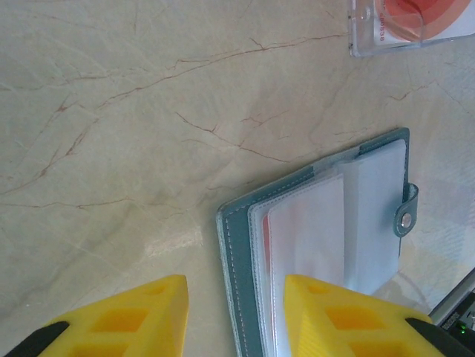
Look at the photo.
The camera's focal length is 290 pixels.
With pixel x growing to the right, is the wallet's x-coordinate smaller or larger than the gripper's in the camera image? larger
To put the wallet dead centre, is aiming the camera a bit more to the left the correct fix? no
